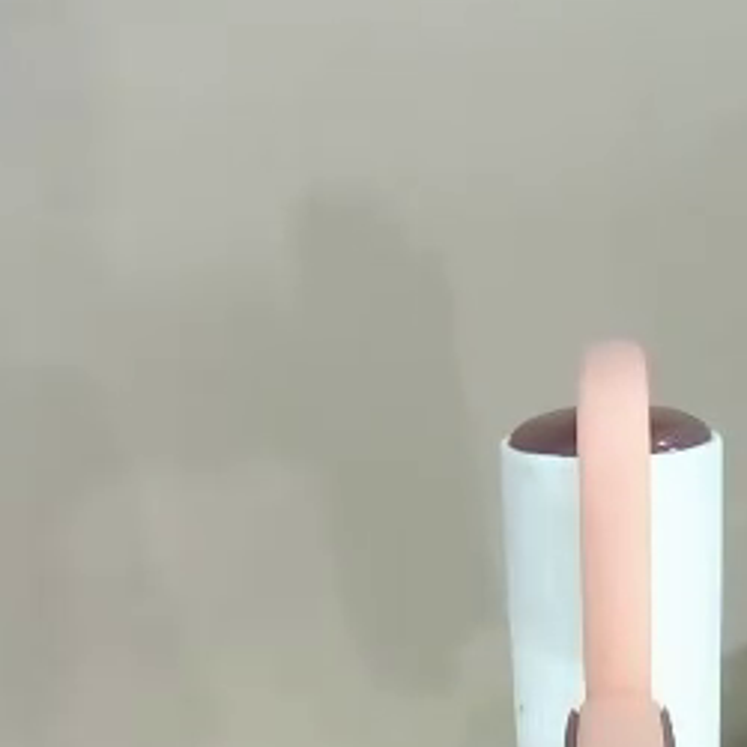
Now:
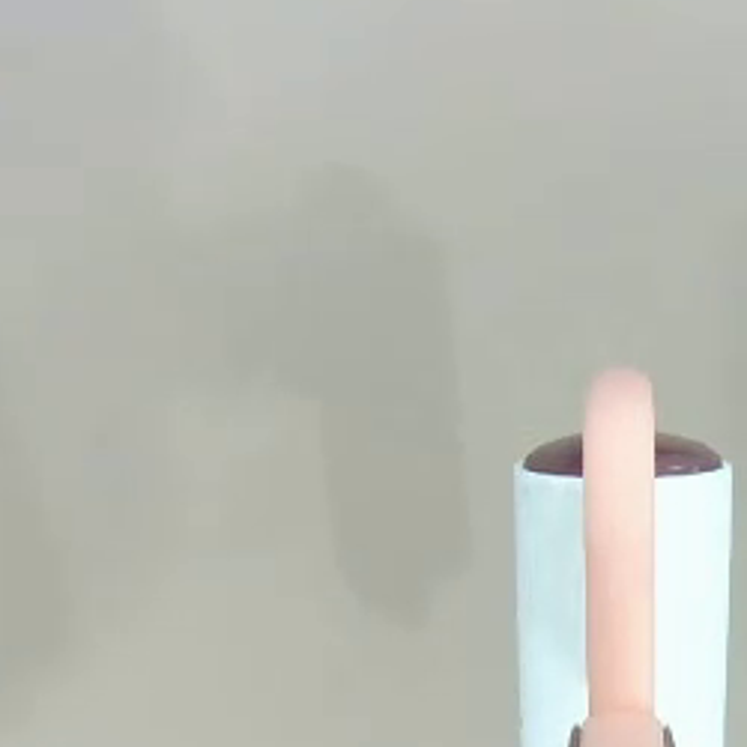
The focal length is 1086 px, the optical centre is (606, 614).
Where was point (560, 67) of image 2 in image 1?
out of view
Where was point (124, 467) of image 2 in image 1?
out of view
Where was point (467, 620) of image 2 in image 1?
out of view
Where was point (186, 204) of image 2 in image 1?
out of view
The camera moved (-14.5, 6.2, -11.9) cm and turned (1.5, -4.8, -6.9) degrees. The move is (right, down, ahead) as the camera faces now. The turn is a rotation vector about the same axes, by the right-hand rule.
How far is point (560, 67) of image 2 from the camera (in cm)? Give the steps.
Match in image 1: out of view, so can't triangulate
Depth ≈ 38.6 cm
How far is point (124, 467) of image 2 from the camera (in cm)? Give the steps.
Match in image 1: out of view, so can't triangulate
Depth ≈ 33.4 cm
